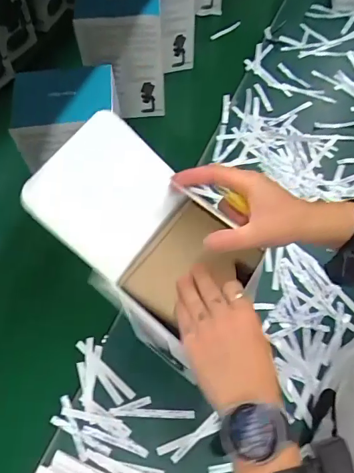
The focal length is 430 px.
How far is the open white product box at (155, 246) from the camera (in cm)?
46.0
